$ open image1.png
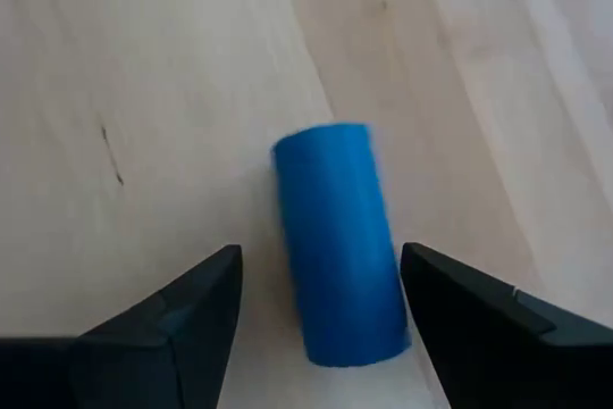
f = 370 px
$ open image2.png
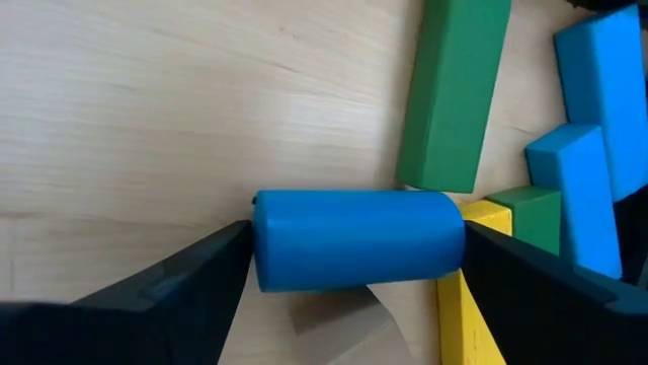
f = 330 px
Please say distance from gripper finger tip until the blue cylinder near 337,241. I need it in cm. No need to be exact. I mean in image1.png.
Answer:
2 cm.
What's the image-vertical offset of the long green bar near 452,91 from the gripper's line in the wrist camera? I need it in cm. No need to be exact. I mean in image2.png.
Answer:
Up: 5 cm.
